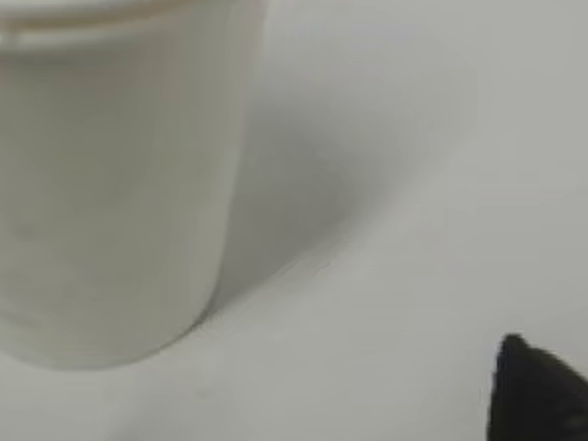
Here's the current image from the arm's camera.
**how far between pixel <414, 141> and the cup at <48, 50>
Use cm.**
13.5 cm.

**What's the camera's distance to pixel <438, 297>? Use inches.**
8.0 in.

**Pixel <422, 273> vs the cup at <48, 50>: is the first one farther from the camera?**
Yes.

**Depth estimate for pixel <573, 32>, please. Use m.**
0.278 m.

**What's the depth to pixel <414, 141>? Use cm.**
24.0 cm.

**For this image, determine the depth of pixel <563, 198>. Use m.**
0.228 m.

